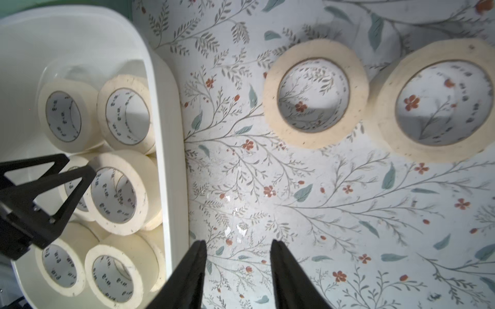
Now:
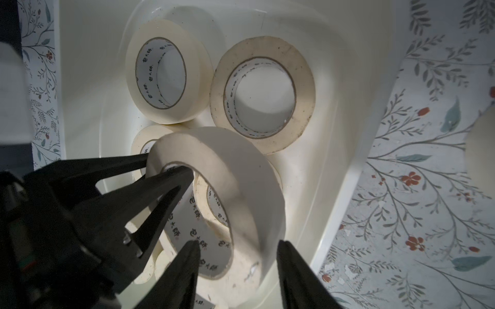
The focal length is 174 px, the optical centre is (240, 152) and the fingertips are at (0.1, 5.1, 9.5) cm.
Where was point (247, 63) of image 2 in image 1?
[115, 94]
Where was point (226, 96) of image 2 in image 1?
[109, 120]
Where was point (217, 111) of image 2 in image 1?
[106, 132]
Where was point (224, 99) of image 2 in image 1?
[109, 123]
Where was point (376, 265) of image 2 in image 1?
[254, 218]
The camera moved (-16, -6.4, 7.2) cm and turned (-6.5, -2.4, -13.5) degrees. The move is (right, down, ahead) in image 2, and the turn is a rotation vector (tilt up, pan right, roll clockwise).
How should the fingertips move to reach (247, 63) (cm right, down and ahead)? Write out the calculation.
Match in image 1: (115, 94)
Lens distortion: small
Corrected for the turn = (115, 94) rotated by (6.5, 2.4, 13.5) degrees = (139, 45)
Parallax in x = 139 − 247 = -108 px
Pixels from centre = 139 − 240 = -101 px
Depth = (focal length × move right − pixels from centre × move ahead) / parallax = (174 × (-16) − (-101) × 7.2) / (-108) = (-2784 − (-727.2)) / (-108) = -2056.8 / (-108) = 19.0 cm
Right of the camera ≈ 0.8 cm
Down from the camera ≈ -9.1 cm
From the fingertips = (right, down, depth) − fingertips = (0.8, -9.1, 19.0) − (0.1, 5.1, 9.5) = (0.7, -14.2, 9.5) cm
If I closed now, would that point be between the fingertips? no
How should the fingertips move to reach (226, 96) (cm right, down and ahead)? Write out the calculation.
Match in image 1: (109, 120)
Lens distortion: small
Corrected for the turn = (109, 120) rotated by (6.5, 2.4, 13.5) degrees = (129, 71)
Parallax in x = 129 − 226 = -97 px
Pixels from centre = 129 − 240 = -111 px
Depth = (focal length × move right − pixels from centre × move ahead) / parallax = (174 × (-16) − (-111) × 7.2) / (-97) = (-2784 − (-799.2)) / (-97) = -1984.8 / (-97) = 20.5 cm
Right of the camera ≈ -1.7 cm
Down from the camera ≈ -6.1 cm
From the fingertips = (right, down, depth) − fingertips = (-1.7, -6.1, 20.5) − (0.1, 5.1, 9.5) = (-1.8, -11.2, 11.0) cm
If I closed now, would that point be between the fingertips? no
